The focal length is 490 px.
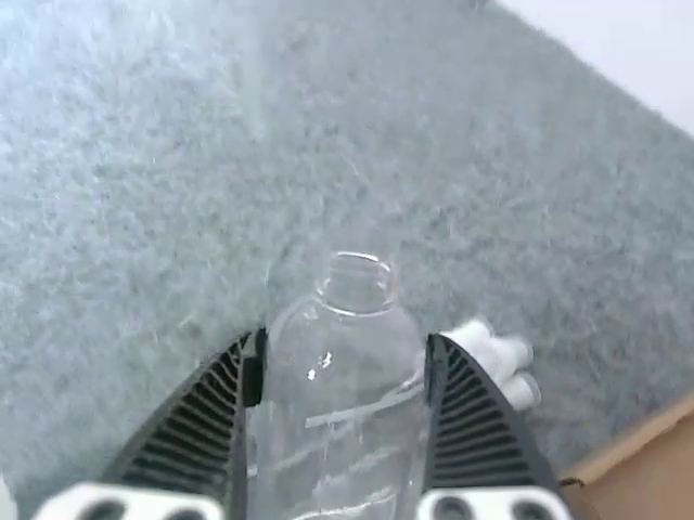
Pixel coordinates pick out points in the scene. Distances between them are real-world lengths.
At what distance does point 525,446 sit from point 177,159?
0.940ft

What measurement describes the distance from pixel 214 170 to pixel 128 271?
0.276ft

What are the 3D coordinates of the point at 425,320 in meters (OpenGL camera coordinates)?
(0.038, -0.033, -0.271)

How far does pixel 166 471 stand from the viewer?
8.5 cm

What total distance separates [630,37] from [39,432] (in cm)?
51.6

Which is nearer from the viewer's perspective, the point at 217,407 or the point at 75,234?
the point at 217,407

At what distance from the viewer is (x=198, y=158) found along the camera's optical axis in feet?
1.04

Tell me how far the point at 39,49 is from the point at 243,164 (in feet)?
0.62

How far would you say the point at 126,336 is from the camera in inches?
9.97

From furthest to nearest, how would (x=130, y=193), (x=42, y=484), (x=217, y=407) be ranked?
(x=130, y=193)
(x=42, y=484)
(x=217, y=407)

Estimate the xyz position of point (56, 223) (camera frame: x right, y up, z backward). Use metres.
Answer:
(-0.173, 0.021, -0.283)

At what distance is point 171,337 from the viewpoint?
0.837ft

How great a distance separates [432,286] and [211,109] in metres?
0.20

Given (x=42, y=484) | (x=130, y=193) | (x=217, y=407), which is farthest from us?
(x=130, y=193)

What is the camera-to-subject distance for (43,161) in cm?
30.4

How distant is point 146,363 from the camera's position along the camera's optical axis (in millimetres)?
247

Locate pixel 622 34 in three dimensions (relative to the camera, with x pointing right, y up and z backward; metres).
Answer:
(0.235, 0.200, -0.432)

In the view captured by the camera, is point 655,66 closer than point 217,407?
No

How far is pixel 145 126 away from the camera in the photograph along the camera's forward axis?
0.33m

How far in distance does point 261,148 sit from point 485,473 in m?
0.28

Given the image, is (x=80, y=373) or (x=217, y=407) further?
(x=80, y=373)

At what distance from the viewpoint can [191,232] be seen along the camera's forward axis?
0.948ft

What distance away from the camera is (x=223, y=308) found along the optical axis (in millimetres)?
265
